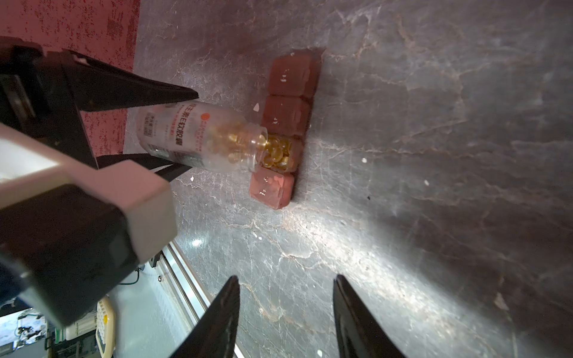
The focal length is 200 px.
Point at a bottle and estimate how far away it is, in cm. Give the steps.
Pixel: (200, 134)
Opposite edges: (136, 118), (263, 151)
Size in the image = √((263 - 136)² + (151 - 118)²) = 131 px
True size ≈ 9.6 cm
Distance from the camera = focal length × true size / size in the image = 200 × 9.6 / 131 = 14.7 cm
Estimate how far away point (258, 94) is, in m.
0.214
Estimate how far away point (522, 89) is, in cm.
9.6
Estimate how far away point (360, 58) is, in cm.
14.6
